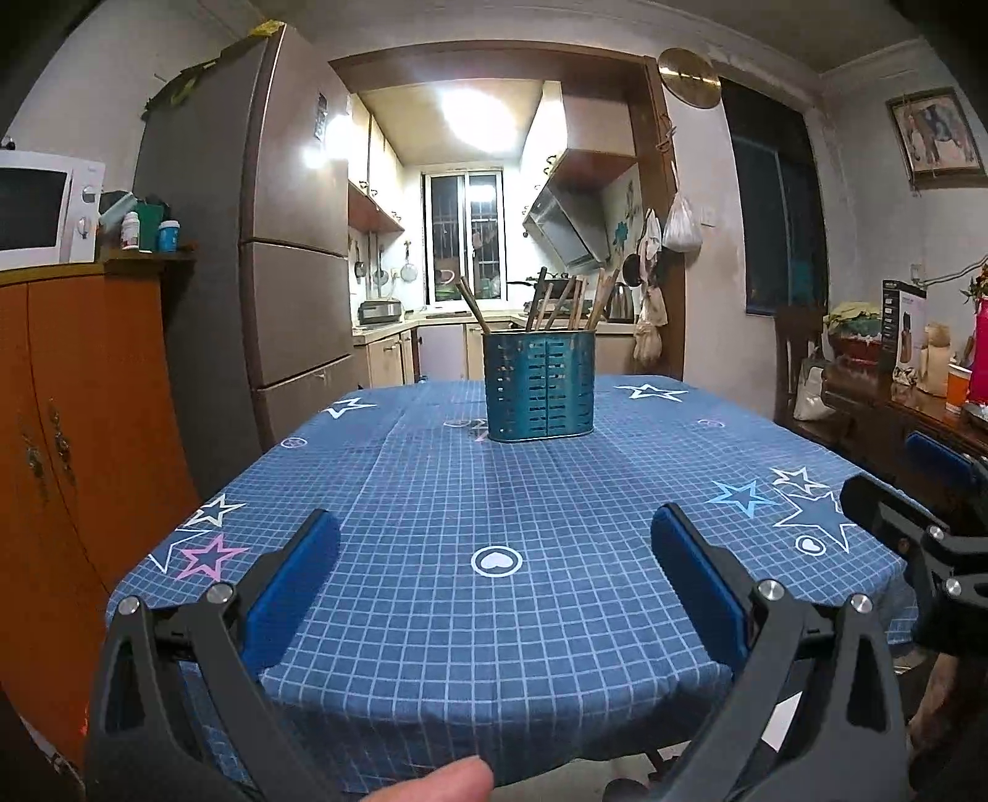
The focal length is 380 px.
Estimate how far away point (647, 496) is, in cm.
33.0
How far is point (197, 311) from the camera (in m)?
0.708
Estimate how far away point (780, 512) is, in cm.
26.5
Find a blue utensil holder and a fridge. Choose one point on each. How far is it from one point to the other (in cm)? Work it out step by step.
Blue utensil holder: at (536, 374), depth: about 47.3 cm
Fridge: at (241, 152), depth: about 60.3 cm
Difference in the image plane: about 88.5 cm
Depth difference = 60.3 - 47.3 = 13.0 cm
Distance = sqrt(difference in the image plane^2 + depth difference^2) = sqrt(88.5^2 + 13.0^2) = 89.4 cm
